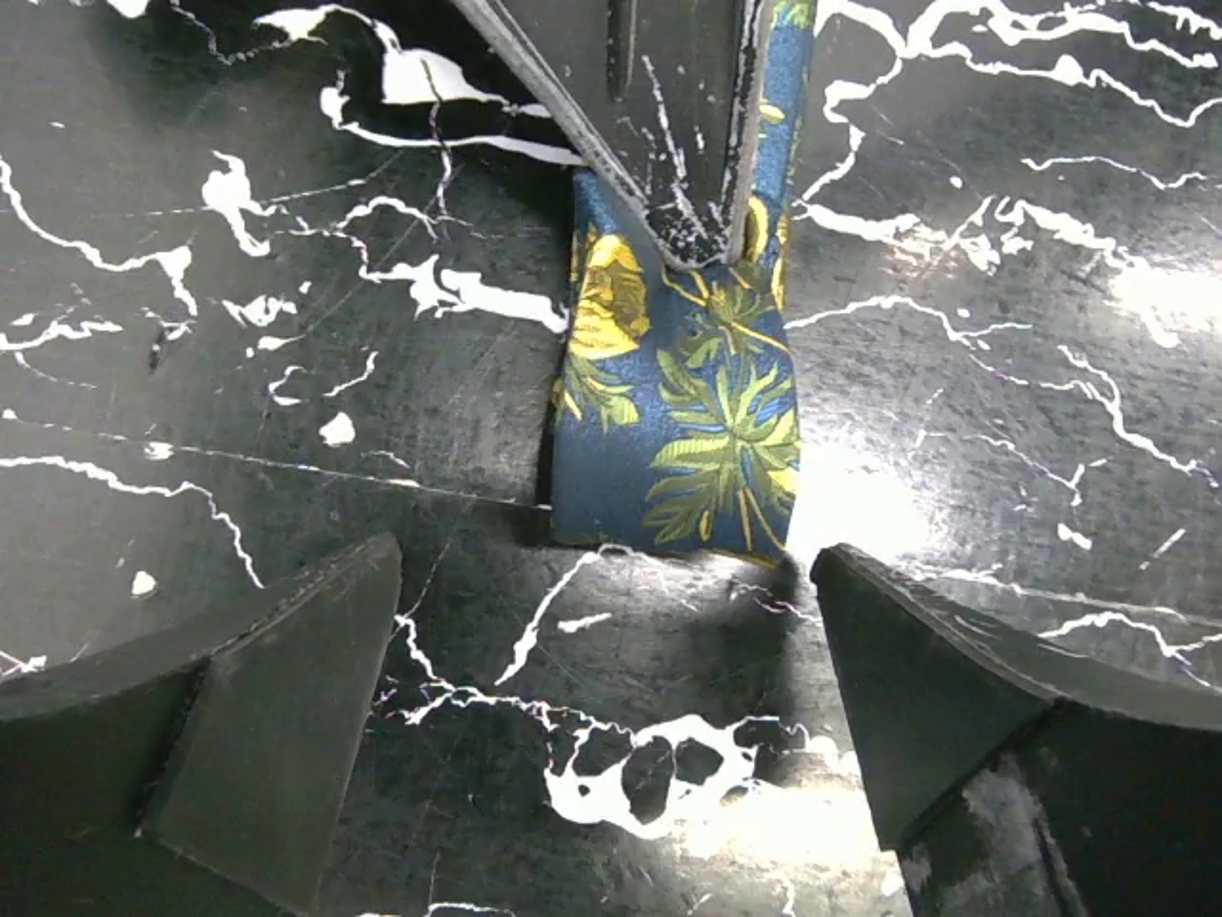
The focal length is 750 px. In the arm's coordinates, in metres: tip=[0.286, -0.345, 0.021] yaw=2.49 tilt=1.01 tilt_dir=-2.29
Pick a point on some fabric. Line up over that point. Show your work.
Fabric: pixel (676, 402)
Spot straight below the gripper: (600, 562)
Error right in the image ≈ 0.009 m
Error up in the image ≈ 0.027 m
Image right, in the arm's axes = (cos(yaw), sin(yaw)) = (cos(2.49), sin(2.49)) = (-0.795, 0.606)
Image up, in the arm's axes = (-sin(yaw), cos(yaw)) = (-0.606, -0.795)
Move = error right * image right + error up * image up = 0.009 * (-0.795, 0.606) + 0.027 * (-0.606, -0.795) = (-0.024, -0.016) m
Target = tip + move = (0.286, -0.345) + (-0.024, -0.016) = (0.262, -0.361) m
Length of the move = sqrt((-0.024)^2 + (-0.016)^2) = 0.029 m
Lined up before moving (within 0.02 m)? 0.029 >= 0.02, so no
